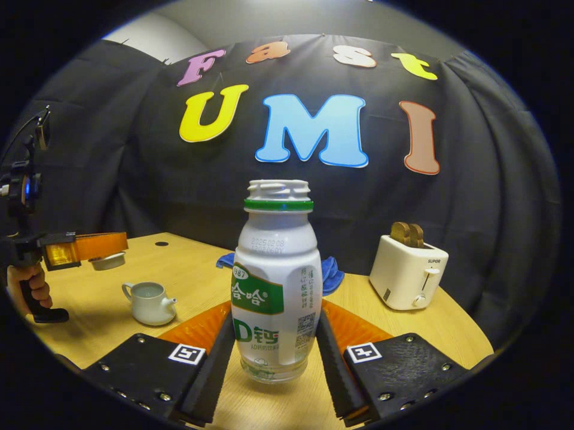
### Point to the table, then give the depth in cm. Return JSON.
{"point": [189, 280], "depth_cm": 39.3}

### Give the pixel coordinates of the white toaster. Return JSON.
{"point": [408, 272]}

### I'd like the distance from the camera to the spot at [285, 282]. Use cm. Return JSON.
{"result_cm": 8.3}

